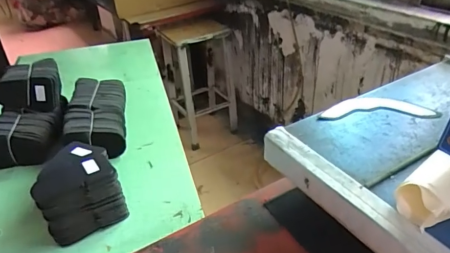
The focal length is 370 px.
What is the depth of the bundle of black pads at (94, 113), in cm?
97.9
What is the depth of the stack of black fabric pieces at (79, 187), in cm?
74.8
